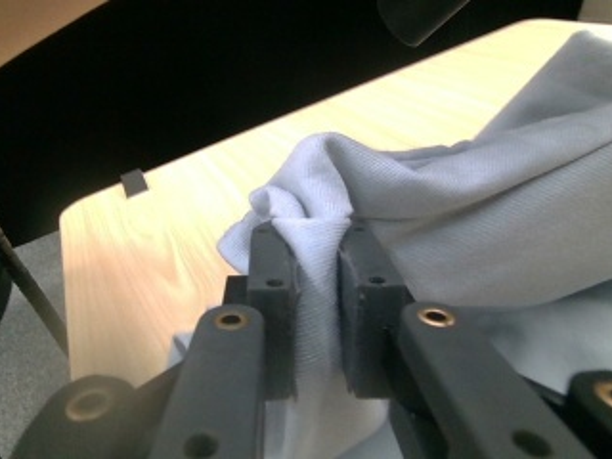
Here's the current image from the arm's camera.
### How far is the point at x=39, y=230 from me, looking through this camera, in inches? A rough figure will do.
51

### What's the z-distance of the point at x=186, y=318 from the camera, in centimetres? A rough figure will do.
24

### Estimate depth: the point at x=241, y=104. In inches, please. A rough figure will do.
54

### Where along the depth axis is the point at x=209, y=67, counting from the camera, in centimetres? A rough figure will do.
127

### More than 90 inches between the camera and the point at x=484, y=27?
nope

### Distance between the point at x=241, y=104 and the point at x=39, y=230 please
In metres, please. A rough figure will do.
0.79

